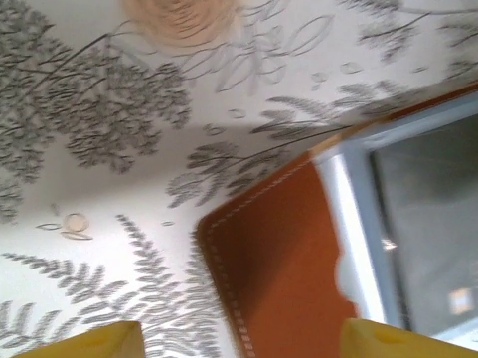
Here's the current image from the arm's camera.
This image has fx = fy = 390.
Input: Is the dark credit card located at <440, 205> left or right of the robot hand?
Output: Right.
